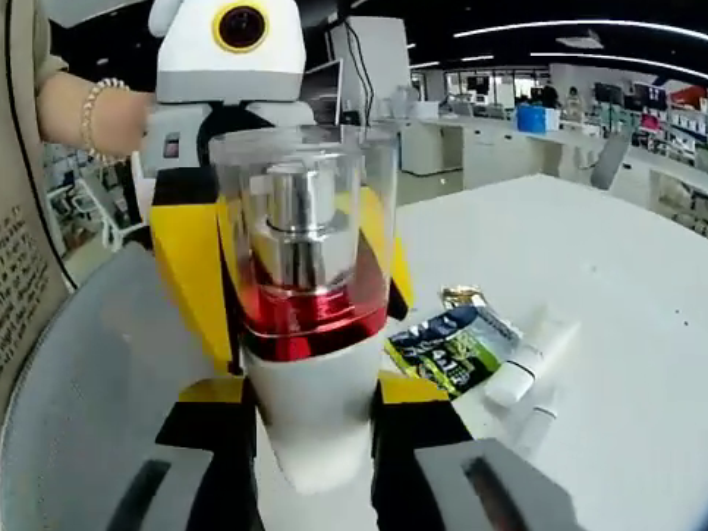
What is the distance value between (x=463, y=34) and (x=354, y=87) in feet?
8.44

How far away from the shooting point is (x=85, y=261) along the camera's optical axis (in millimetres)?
2237

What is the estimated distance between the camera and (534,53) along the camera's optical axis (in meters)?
4.07

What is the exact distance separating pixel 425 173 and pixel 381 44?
7.161ft

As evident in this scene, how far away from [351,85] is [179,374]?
183.47 inches

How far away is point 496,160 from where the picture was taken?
257.3 cm

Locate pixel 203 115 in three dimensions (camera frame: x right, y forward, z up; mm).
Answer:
(-69, 119, 70)

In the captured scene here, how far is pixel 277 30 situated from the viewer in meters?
0.11

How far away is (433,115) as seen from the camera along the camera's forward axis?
3417 mm

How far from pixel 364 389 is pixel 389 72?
15.947 ft

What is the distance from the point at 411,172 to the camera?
3.87 metres

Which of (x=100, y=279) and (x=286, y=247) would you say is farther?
(x=100, y=279)

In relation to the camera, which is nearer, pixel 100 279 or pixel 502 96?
pixel 100 279

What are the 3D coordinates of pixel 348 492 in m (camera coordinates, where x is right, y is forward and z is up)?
(0.002, 0.203, -0.186)

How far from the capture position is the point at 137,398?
0.686ft

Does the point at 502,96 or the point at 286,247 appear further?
the point at 502,96

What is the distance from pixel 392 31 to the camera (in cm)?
376.8

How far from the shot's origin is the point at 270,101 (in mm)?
143

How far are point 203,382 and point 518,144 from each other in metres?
2.87

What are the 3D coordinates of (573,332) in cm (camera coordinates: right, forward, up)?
(29.0, 32.3, -9.3)

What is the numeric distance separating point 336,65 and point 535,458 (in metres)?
0.74

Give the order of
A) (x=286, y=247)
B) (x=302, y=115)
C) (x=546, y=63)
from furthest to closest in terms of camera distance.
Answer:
(x=546, y=63), (x=302, y=115), (x=286, y=247)

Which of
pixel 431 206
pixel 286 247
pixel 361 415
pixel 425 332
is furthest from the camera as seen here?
pixel 431 206
